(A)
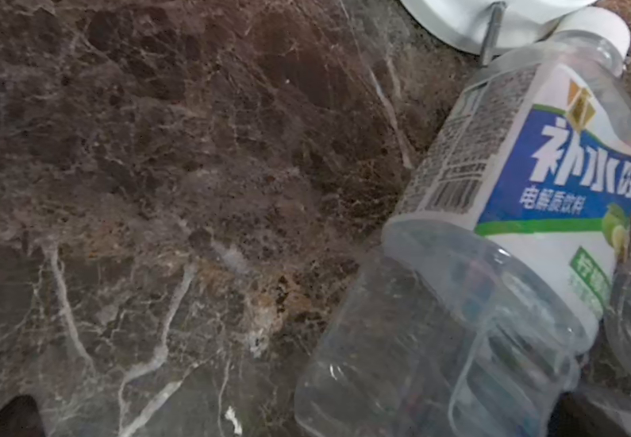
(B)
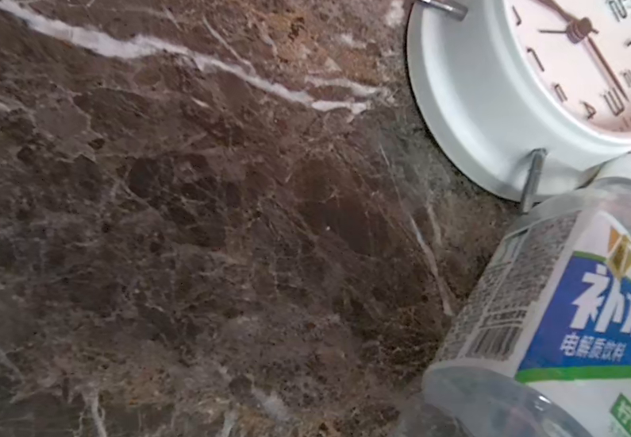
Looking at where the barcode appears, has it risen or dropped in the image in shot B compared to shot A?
dropped
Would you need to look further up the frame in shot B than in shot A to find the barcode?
no
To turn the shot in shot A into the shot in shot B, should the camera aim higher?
yes
